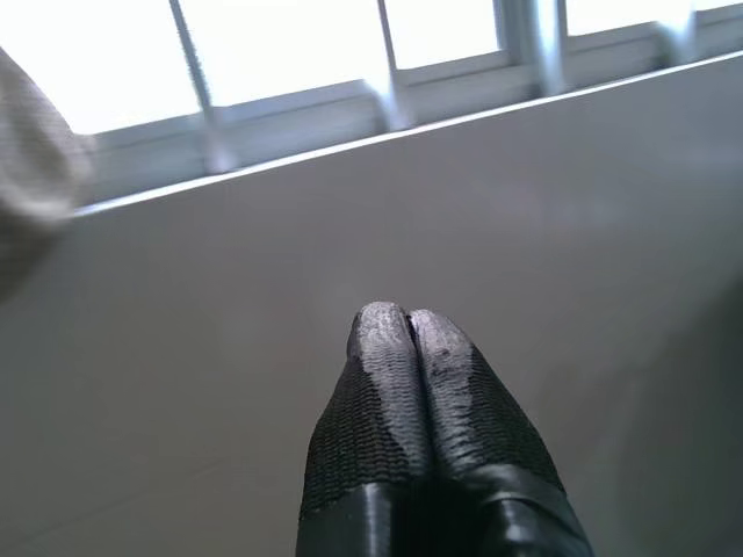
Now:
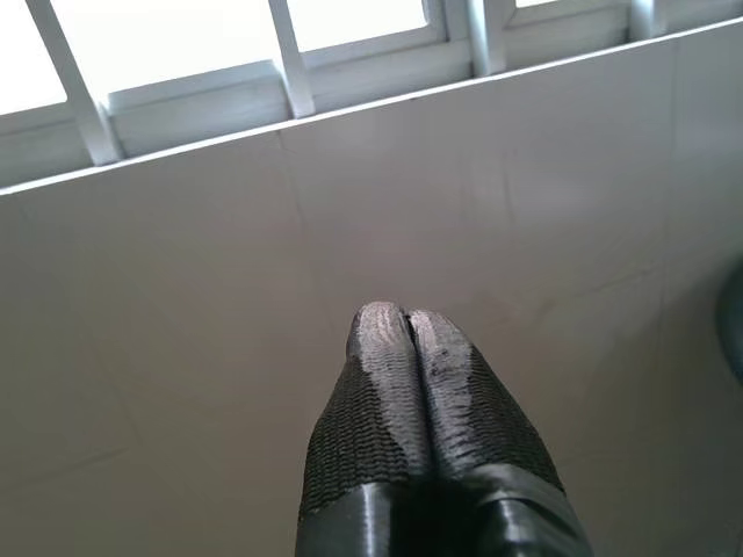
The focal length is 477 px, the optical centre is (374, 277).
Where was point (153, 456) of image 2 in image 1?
[260, 463]
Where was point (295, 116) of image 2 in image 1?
[394, 129]
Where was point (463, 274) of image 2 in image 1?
[547, 274]
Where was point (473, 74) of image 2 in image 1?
[539, 95]
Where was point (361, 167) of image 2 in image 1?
[467, 173]
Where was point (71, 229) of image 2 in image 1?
[210, 231]
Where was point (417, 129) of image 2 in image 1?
[514, 139]
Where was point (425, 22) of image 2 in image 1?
[497, 47]
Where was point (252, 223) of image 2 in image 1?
[371, 225]
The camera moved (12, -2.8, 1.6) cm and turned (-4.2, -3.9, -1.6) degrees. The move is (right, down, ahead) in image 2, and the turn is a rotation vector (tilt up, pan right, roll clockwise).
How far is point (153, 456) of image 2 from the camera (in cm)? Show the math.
Match in image 1: (260, 463)
Lens distortion: small
Without the rotation = (260, 463) rotated by (4.2, 3.9, 1.6) degrees = (292, 419)
Parallax in x = 292 - 153 = 139 px
Pixels from centre = 292 - 374 = -82 px
Depth = (focal length × move right - pixels from centre × move ahead) / parallax = (477 × 12 - (-82) × 1.6) / 139 = (5724 - (-131.2)) / 139 = 5855.2 / 139 = 42.1 cm
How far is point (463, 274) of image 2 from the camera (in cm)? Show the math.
Match in image 1: (547, 274)
Lens distortion: small
Without the rotation = (547, 274) rotated by (4.2, 3.9, 1.6) degrees = (586, 244)
Parallax in x = 586 - 463 = 123 px
Pixels from centre = 586 - 374 = 212 px
Depth = (focal length × move right - pixels from centre × move ahead) / parallax = (477 × 12 - 212 × 1.6) / 123 = (5724 - 339.2) / 123 = 5384.8 / 123 = 43.8 cm
